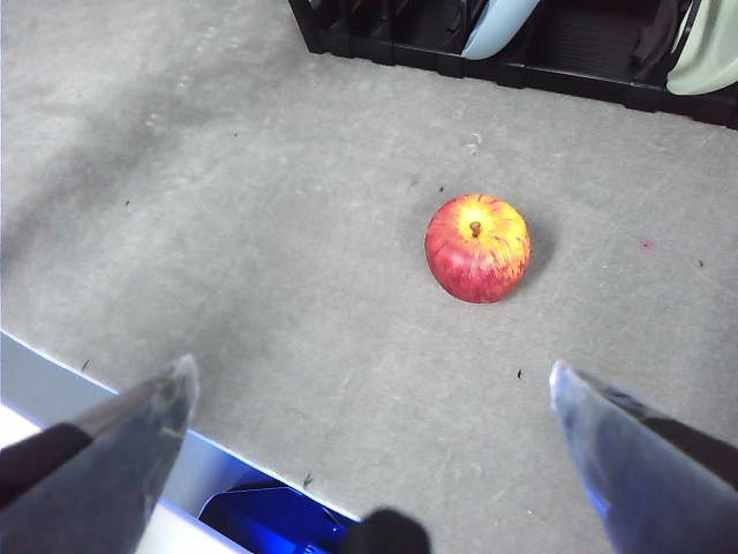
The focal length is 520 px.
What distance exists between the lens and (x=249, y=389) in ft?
1.305

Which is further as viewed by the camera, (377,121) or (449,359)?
(377,121)

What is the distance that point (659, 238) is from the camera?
380 mm

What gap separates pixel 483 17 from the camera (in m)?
0.379

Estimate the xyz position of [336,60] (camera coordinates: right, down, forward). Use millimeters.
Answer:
(-42, -216, 524)

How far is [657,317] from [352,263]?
22.6 cm

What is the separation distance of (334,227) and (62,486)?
0.368 m

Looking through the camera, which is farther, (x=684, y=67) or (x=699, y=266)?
(x=684, y=67)

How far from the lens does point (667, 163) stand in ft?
1.321

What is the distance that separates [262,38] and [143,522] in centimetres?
55.3

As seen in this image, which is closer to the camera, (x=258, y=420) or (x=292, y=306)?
(x=258, y=420)

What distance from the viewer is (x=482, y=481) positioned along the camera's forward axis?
0.338 m

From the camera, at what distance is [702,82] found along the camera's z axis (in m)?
0.368

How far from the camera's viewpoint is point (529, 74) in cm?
44.9

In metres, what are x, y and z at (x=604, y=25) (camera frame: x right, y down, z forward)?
(0.201, -0.221, 0.463)

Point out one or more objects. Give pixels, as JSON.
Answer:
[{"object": "rack", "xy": [461, 35]}]

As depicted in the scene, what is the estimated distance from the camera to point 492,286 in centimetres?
34.6
